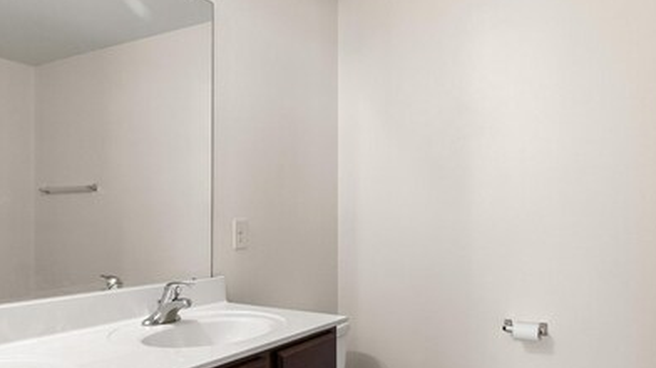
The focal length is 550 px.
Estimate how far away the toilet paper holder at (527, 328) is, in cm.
227.5
